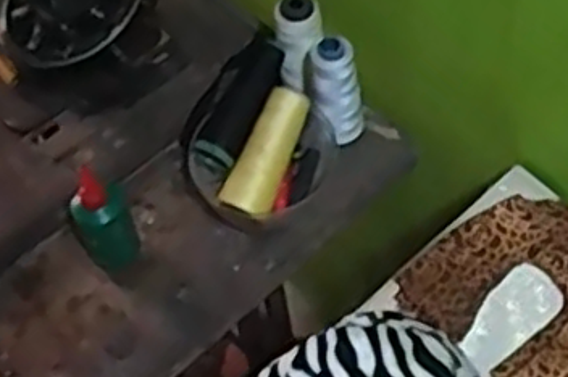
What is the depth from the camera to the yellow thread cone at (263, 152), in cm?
77.4
